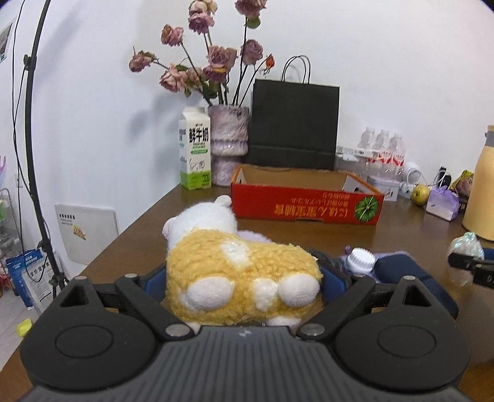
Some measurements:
Which object lies further away from the lens, the black bag seen at column 295, row 124 or the plush toy seen at column 241, row 272? Tell me briefly.

The black bag.

What width must the gripper clear to close on the milk carton seen at column 195, row 148? Tell me briefly.

8.7 cm, roughly.

Between the red box seen at column 306, row 207 and the milk carton seen at column 195, row 148, which is at greater depth? Tell me briefly.

The milk carton is the more distant one.

Which one's nearer, the brown table seen at column 148, row 229 or the white cap seen at column 361, row 260? Tell me briefly.

The white cap, by the look of it.

